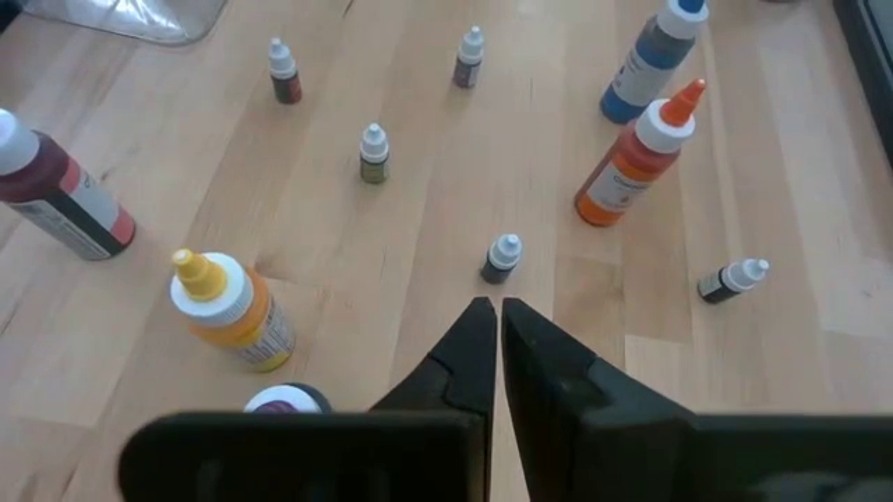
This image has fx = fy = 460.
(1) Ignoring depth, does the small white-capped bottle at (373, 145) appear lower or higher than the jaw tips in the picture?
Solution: In the picture, the small white-capped bottle at (373, 145) appears higher than the jaw tips.
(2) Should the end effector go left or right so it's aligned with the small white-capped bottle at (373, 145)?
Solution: Left, judging by the image.
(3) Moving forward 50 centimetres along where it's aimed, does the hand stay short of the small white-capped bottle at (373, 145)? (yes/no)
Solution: No
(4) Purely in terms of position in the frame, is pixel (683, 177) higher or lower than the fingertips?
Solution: Pixel (683, 177) is higher in the frame.
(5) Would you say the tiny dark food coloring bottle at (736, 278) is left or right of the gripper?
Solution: Confirmed: right.
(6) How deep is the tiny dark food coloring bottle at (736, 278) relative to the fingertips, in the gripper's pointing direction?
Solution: 160 millimetres or so.
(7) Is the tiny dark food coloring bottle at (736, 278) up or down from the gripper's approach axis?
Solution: Move the gripper down.
